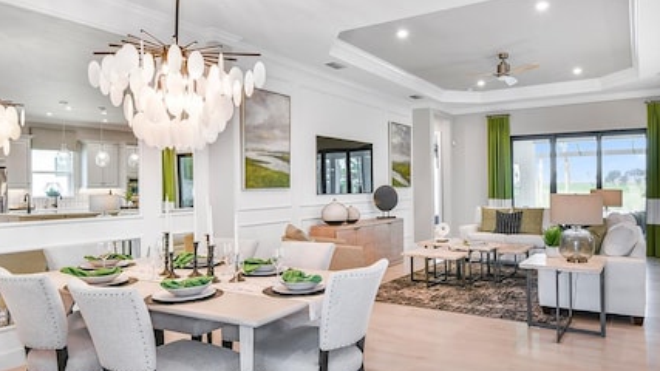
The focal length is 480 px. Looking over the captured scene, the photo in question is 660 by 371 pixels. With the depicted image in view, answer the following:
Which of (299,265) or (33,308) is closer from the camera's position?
(33,308)

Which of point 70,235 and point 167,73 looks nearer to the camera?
point 167,73

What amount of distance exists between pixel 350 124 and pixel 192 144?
4.06m

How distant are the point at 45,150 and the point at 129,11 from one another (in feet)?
4.47

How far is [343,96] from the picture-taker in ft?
23.1

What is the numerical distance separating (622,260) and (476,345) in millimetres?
1590

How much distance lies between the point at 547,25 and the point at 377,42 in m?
1.93

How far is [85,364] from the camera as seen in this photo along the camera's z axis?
246 centimetres

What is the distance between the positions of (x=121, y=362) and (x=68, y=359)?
0.54 metres

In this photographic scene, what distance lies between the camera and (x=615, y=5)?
14.4 feet

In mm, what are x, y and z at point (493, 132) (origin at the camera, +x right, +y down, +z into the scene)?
(3201, -1034, 9076)

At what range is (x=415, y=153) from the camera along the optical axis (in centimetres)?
890

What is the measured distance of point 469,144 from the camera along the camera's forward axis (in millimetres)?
9484

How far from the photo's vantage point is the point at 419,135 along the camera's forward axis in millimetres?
8896

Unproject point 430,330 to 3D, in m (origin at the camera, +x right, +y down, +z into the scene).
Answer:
(0.87, 1.24, 3.98)

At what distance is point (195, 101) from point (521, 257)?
5.31 m

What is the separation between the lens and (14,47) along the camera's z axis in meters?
3.82

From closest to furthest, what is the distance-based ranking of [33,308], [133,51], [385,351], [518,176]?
1. [33,308]
2. [133,51]
3. [385,351]
4. [518,176]

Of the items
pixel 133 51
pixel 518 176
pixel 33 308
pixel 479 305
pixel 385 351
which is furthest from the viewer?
pixel 518 176

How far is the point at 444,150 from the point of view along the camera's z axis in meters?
9.76

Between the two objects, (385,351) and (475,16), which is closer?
(385,351)

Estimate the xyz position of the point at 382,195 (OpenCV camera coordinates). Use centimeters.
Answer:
(84, 16, 746)

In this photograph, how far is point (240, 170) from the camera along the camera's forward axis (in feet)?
17.6
